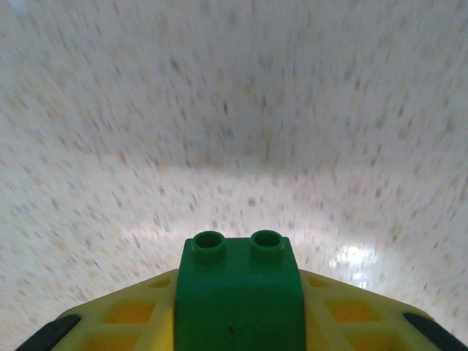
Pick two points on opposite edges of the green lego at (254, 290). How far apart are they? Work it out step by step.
Real size ≈ 3.2 cm
Endpoints: (176, 290), (302, 290)
Size in the image = 302 − 176 = 126 px
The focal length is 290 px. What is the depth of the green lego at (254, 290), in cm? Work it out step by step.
Distance from the camera = focal length × real size ÷ size in the image = 290 × 3.2 ÷ 126 = 7.4 cm
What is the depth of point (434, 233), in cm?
14.6
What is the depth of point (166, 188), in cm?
14.5
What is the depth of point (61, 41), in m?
0.127
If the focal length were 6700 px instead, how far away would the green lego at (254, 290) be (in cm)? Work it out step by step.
Distance from the camera = focal length × real size ÷ size in the image = 6700 × 3.2 ÷ 126 = 170.2 cm
